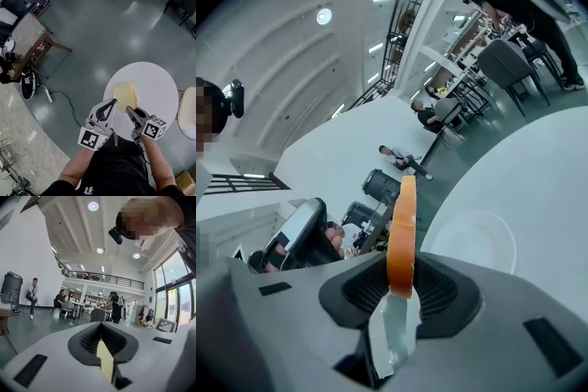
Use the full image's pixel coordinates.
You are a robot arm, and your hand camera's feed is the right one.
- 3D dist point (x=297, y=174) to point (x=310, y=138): 1.02 m
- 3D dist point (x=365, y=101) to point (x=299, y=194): 4.78 m
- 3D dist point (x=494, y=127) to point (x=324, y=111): 8.13 m
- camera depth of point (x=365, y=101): 4.44 m
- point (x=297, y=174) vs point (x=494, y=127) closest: point (x=494, y=127)
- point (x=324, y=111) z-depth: 5.51 m
